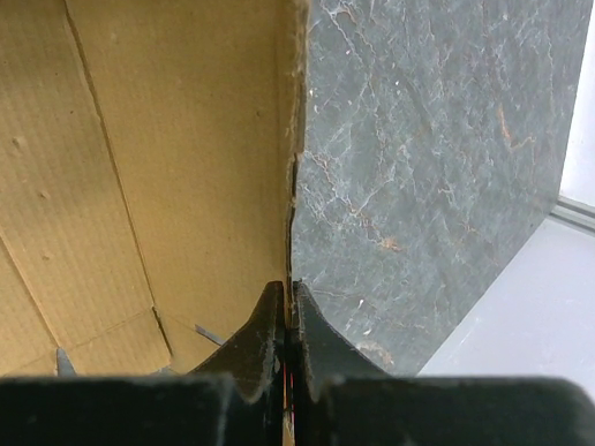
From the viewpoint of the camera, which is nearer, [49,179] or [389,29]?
[49,179]

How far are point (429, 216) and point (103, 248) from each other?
0.292 m

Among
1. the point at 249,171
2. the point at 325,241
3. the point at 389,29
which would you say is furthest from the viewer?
the point at 325,241

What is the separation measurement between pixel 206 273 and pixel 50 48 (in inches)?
3.98

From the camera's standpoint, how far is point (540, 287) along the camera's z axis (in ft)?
2.096

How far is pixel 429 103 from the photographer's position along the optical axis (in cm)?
33.6

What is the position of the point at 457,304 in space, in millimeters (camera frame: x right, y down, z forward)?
(198, 102, 556)

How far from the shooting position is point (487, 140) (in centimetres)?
42.4

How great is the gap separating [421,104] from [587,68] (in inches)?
12.70

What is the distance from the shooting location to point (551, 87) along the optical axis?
47.7cm

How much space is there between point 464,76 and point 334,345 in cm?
31.9

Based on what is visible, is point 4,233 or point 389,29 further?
point 389,29

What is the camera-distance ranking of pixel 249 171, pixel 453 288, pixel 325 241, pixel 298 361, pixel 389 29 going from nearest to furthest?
pixel 298 361 < pixel 249 171 < pixel 389 29 < pixel 325 241 < pixel 453 288

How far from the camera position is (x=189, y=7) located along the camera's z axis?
5.25 inches

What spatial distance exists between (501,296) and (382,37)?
490 millimetres

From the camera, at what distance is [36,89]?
0.533 ft

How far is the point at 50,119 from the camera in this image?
0.169 meters

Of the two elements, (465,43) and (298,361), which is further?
(465,43)

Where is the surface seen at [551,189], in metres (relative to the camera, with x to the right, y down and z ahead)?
(0.349, -0.046, 0.620)

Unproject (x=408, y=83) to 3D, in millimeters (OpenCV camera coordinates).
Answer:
(76, -95, 310)

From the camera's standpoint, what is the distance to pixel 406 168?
352 millimetres

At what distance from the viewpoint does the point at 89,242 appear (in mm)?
198

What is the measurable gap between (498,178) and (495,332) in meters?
0.247
